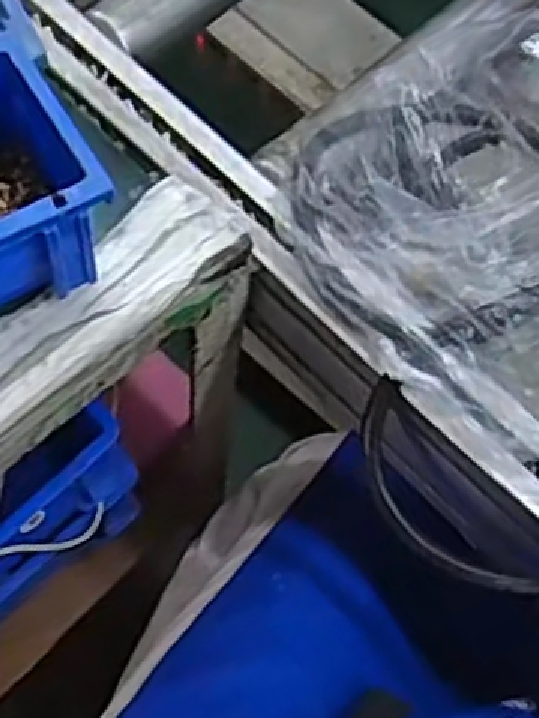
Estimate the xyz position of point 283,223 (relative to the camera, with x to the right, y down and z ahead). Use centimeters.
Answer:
(0.6, -7.1, 52.1)

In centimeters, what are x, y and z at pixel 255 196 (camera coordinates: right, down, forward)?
(-0.8, -8.8, 53.3)

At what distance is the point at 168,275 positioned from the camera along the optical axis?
1.554 feet

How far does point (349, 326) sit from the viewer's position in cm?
49.2

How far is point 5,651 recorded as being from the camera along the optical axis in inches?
28.89

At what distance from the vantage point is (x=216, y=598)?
565 millimetres

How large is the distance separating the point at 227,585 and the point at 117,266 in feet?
0.68

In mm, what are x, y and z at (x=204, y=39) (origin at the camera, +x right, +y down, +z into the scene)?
(-61, -288, 892)

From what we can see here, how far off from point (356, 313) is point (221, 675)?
0.21 metres

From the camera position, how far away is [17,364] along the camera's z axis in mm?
443

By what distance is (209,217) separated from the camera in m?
0.49

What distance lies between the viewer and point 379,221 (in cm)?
47.4

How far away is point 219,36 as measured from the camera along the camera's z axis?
886 mm

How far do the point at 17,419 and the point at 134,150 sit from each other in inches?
6.29

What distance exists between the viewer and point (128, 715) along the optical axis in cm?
51.4

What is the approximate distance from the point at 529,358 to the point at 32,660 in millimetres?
465
